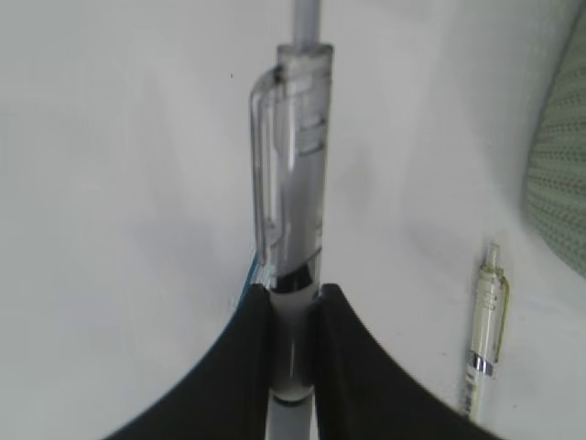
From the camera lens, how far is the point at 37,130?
0.213 m

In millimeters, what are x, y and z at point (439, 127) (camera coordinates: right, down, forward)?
(68, -35, 213)

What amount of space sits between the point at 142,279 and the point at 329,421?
0.521 ft

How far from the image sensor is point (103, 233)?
0.722 feet

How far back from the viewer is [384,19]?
0.676 ft

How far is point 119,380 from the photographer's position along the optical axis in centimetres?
23.0

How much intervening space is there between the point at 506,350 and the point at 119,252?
19.9cm

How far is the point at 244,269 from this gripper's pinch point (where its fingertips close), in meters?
0.104

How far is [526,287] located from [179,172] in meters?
0.180

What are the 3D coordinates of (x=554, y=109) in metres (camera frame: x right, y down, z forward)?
(0.110, -0.039, 0.193)

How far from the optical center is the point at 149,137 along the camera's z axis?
0.213m

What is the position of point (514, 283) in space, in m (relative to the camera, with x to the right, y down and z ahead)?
(0.108, 0.040, 0.224)

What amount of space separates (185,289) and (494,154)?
0.536ft

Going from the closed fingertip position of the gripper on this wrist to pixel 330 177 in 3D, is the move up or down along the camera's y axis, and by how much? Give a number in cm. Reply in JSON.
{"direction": "up", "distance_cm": 3.7}

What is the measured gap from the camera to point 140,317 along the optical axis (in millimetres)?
226

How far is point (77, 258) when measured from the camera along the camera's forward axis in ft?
0.728

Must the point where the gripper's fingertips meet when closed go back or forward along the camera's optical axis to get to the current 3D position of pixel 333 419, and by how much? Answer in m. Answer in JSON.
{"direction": "back", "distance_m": 0.042}

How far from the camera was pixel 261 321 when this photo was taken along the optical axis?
96 mm

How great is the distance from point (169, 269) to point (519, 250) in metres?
0.172

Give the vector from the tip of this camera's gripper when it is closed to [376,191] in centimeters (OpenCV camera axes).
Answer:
(4.1, -3.1, 9.6)

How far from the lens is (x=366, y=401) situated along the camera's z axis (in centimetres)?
6.8

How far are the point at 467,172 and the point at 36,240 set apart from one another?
21.1 cm

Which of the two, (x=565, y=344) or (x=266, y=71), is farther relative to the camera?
(x=565, y=344)
